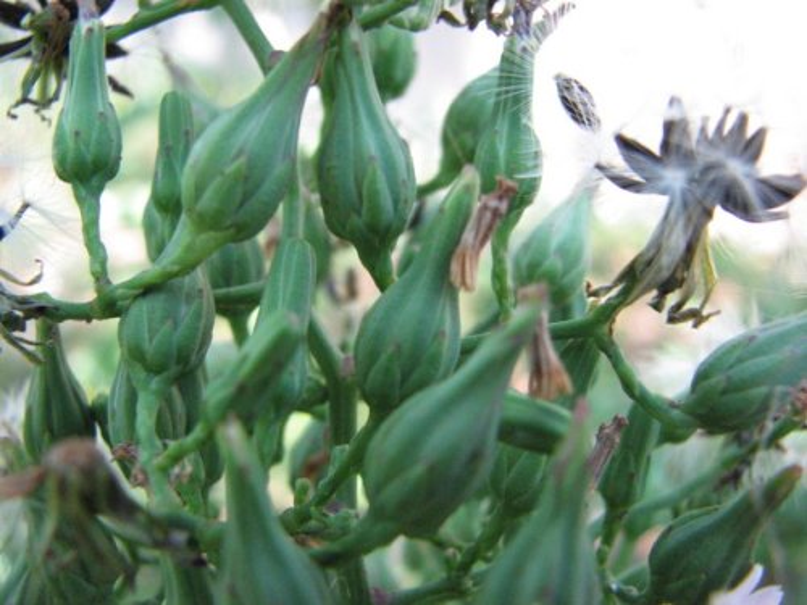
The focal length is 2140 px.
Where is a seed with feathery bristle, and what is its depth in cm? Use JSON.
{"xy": [578, 102], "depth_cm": 11.0}
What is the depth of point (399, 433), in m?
0.094
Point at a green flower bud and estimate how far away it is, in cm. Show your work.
Position in the image: (239, 165)
Endpoints: (136, 291), (326, 16)
Span in the image = √((326 − 136)² + (291 − 16)²) = 334 px
Actual span ≈ 1.6 cm
Depth = focal length × actual span / span in the image = 2140 × 1.6 / 334 = 10.3 cm
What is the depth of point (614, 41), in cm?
11.0
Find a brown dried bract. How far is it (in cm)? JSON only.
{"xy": [480, 233], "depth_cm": 10.0}
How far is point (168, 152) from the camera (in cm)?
11.1
